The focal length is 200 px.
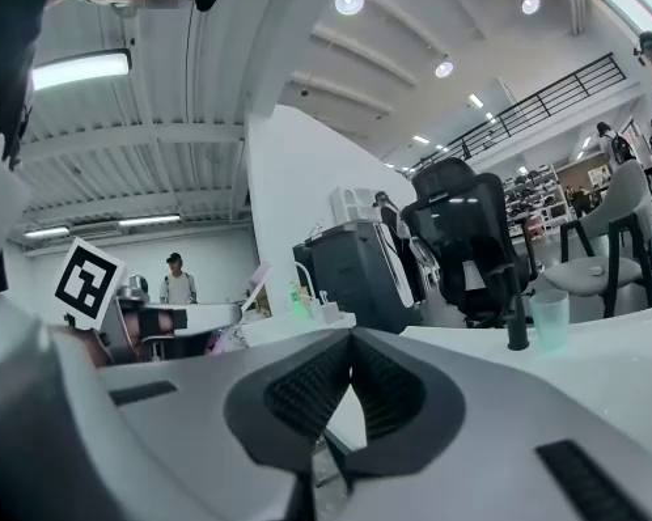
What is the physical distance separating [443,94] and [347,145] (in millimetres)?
3942

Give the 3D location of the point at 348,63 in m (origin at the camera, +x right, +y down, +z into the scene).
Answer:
(0.404, -5.027, 3.603)

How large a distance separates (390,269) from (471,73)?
612.3 cm

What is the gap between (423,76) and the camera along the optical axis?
3.87 meters

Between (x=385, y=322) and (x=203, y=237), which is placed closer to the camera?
(x=385, y=322)

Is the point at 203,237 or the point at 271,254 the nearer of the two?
the point at 271,254

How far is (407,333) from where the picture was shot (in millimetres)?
592

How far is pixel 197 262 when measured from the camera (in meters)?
3.87

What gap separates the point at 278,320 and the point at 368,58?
5990 mm

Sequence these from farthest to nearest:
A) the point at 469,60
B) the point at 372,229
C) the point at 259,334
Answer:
the point at 469,60 > the point at 372,229 > the point at 259,334

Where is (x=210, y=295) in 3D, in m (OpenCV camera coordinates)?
(-2.346, 0.737, 3.847)

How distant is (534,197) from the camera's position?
9.954 ft

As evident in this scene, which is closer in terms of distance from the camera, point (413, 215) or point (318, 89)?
point (413, 215)

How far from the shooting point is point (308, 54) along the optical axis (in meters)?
3.26

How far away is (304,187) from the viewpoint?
2648mm

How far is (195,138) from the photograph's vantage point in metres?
1.76

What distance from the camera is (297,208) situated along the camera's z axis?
2520 millimetres

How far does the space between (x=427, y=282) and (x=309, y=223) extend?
6.595ft

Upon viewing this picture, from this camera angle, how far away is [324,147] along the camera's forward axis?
301.2cm

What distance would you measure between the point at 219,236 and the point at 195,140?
8.841 feet

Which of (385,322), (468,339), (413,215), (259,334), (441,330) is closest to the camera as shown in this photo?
(468,339)

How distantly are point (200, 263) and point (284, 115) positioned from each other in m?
3.28

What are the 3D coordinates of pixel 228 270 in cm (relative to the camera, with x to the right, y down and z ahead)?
(-208.2, 24.0, 413.8)
